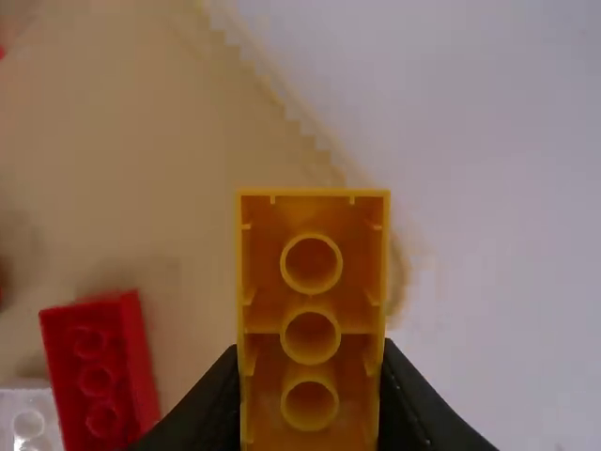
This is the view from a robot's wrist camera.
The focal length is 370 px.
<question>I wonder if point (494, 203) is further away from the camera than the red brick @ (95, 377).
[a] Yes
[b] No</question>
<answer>[a] Yes</answer>
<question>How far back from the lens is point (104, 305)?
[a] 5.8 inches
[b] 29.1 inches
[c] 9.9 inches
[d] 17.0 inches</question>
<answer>[a] 5.8 inches</answer>
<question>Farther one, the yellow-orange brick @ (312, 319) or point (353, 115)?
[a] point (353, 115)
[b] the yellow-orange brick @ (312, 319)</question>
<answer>[a] point (353, 115)</answer>
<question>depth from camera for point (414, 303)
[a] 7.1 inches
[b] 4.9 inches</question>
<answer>[a] 7.1 inches</answer>
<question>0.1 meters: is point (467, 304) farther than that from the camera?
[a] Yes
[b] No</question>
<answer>[a] Yes</answer>
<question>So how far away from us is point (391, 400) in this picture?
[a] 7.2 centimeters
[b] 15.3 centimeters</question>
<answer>[a] 7.2 centimeters</answer>
